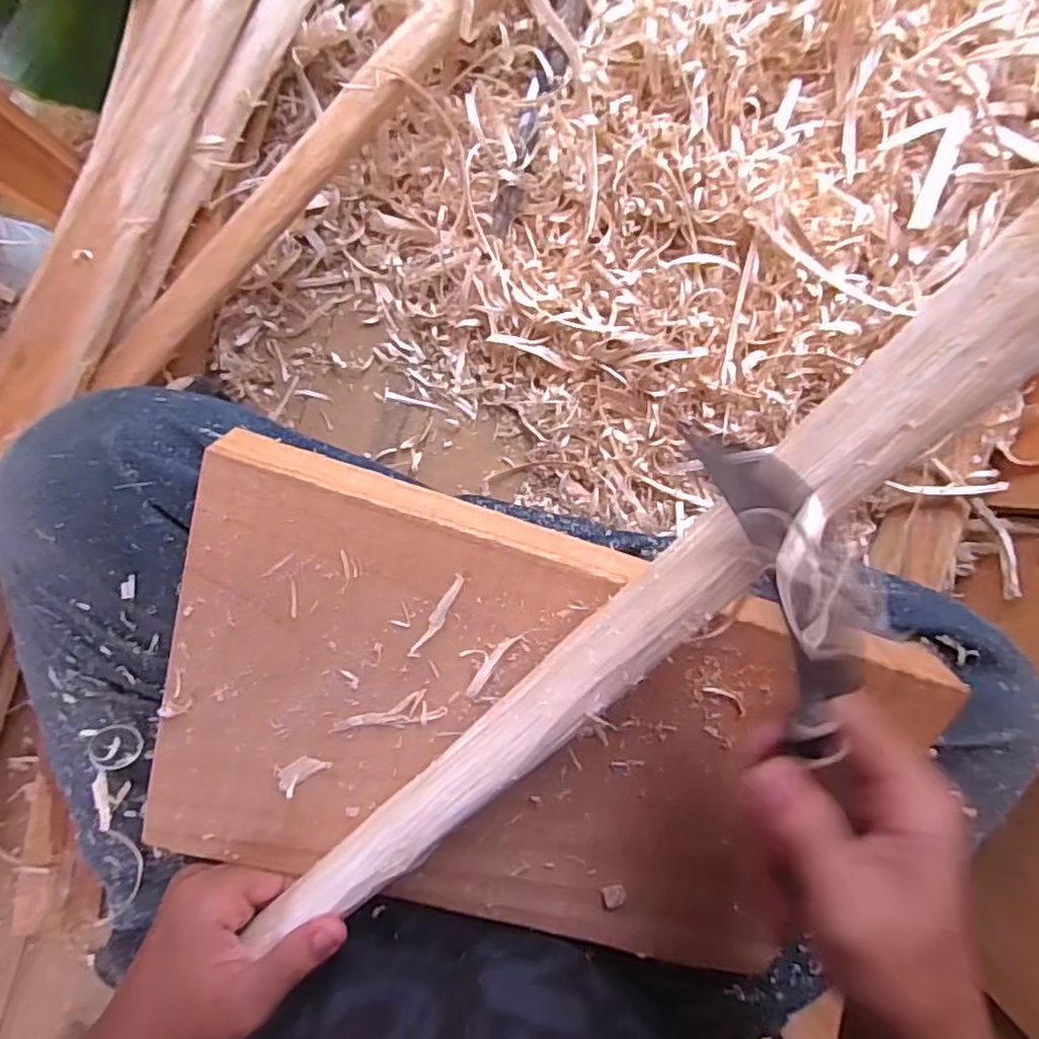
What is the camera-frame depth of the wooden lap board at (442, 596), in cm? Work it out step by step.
Opposite edges: (203, 461), (961, 705)
Real size parallel to the image plane ~ 36.2 cm
Size in pixels = sqrt((961 - 203)**2 + (705 - 461)**2) = 796 px
Focal length ~ 650 px
Depth = focal length * real size / size in pixels = 650 * 36.2 / 796 = 29.6 cm
